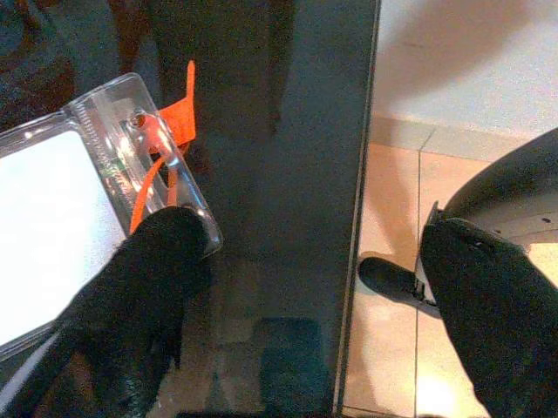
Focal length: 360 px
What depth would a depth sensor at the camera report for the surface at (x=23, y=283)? 10.8 cm.
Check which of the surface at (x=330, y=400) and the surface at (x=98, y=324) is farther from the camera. The surface at (x=330, y=400).
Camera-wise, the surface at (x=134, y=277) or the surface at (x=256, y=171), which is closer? The surface at (x=134, y=277).
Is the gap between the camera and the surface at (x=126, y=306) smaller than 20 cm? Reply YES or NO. YES.
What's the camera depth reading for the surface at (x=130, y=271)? 7.0 cm.
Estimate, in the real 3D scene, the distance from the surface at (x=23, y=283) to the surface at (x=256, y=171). 8.0 cm.
